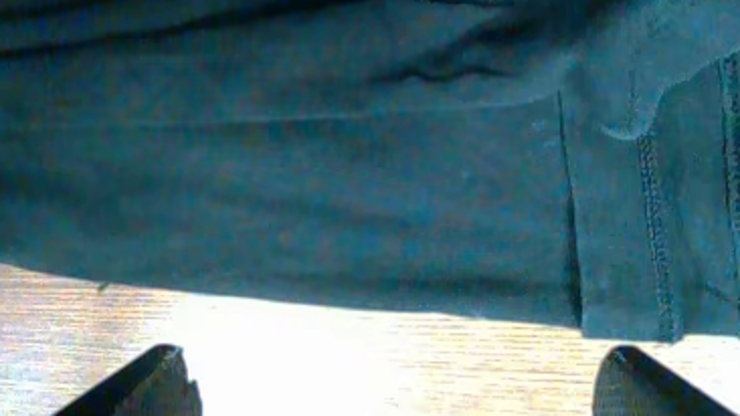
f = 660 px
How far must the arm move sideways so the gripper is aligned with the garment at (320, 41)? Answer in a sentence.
The side-to-side move that centers the gripper on the garment at (320, 41) is 0.023 m to the left.

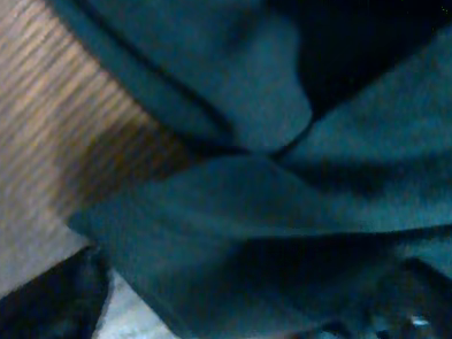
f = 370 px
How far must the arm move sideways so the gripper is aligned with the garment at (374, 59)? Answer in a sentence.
The side-to-side move that centers the gripper on the garment at (374, 59) is 0.028 m to the right.

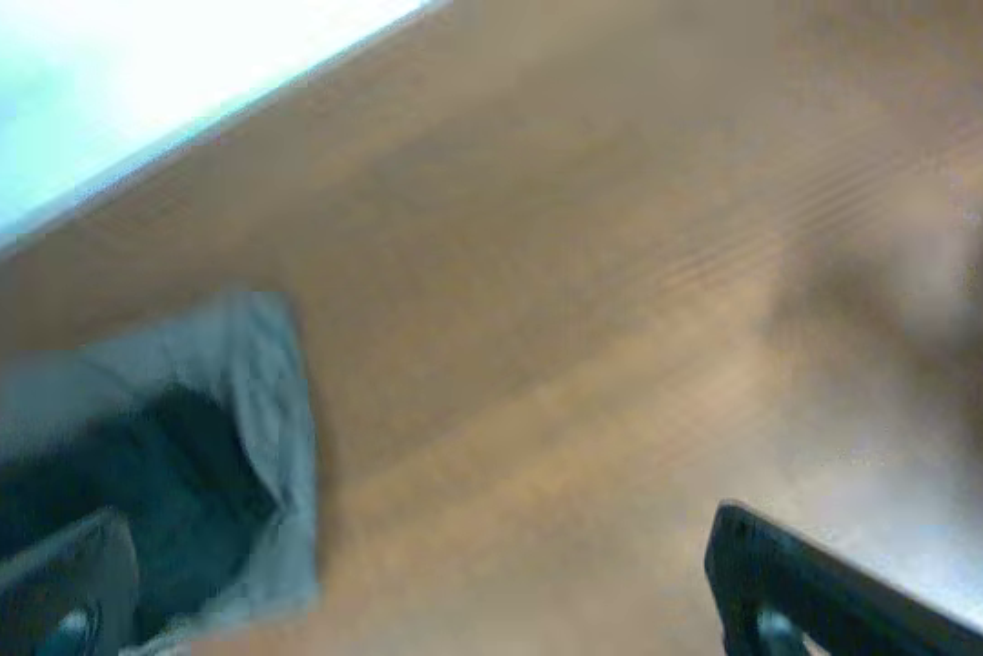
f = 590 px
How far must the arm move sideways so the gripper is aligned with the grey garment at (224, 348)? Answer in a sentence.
The side-to-side move that centers the gripper on the grey garment at (224, 348) is 0.171 m to the left.

